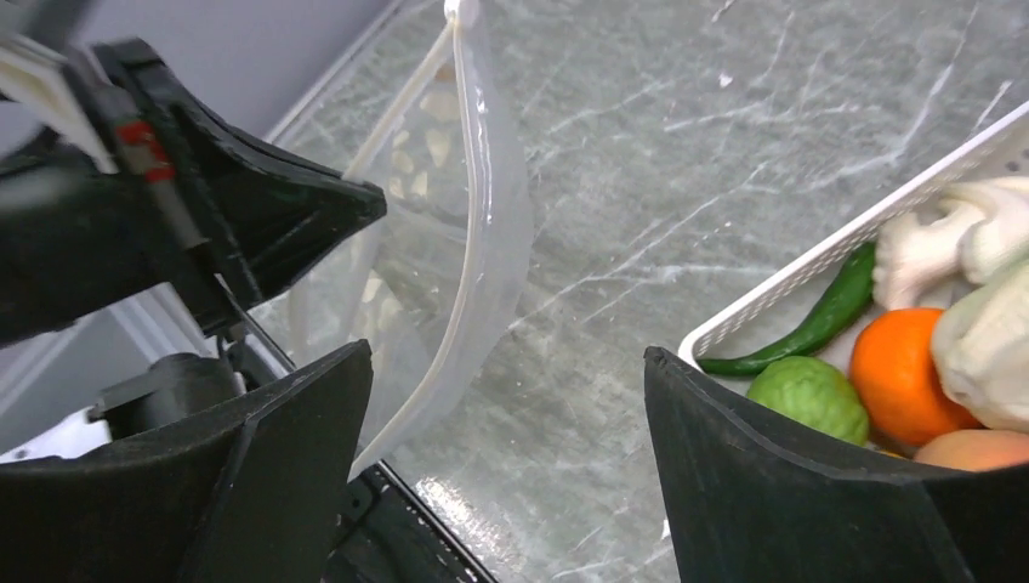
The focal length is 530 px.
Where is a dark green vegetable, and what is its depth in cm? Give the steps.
Pixel: (814, 321)
Endpoints: (729, 376), (872, 275)
Span in the image = √((872 − 729)² + (376 − 275)²) = 175 px
Physical span ≈ 11.6 cm
Depth = focal length × physical span / span in the image = 530 × 11.6 / 175 = 35.1 cm
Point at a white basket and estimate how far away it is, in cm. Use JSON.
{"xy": [789, 278], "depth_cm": 32.9}
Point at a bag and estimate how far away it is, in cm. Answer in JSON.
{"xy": [481, 207], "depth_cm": 22.2}
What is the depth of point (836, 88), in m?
0.43
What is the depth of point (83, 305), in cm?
18.5
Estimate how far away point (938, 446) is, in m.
0.27
